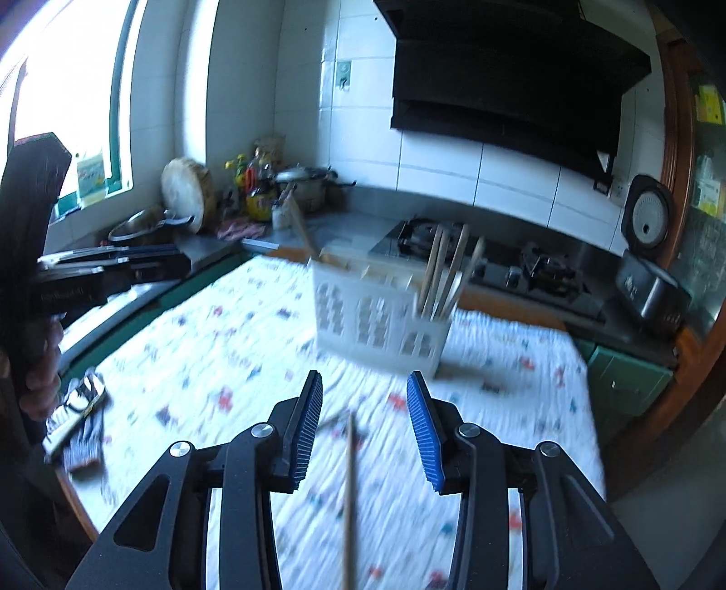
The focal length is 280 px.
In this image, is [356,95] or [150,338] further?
[356,95]

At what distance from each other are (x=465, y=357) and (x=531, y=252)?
0.62m

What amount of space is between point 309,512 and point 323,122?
134.0 centimetres

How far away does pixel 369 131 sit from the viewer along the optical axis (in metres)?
1.01

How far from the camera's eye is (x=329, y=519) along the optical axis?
21.5 cm

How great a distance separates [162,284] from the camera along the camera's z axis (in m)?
0.62

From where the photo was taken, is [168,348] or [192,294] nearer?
[168,348]

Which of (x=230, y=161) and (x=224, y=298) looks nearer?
(x=224, y=298)

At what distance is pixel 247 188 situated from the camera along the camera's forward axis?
92.7cm

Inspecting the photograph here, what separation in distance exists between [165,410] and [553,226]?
130.6 cm

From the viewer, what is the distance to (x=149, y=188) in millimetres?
863

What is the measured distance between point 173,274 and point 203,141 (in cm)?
105.8

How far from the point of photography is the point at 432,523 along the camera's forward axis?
213 mm

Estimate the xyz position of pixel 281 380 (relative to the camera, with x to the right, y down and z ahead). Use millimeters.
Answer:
(-111, 98, 369)

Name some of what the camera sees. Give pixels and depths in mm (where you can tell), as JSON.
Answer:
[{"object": "chopstick", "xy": [349, 489], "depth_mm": 243}, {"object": "white slotted utensil holder", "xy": [381, 317], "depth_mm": 349}, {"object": "dark packet", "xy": [81, 422]}]

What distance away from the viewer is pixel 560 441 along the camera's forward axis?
0.28 metres

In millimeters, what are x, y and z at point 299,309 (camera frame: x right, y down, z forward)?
(-116, 1, 518)

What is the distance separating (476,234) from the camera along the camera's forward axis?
1043 mm
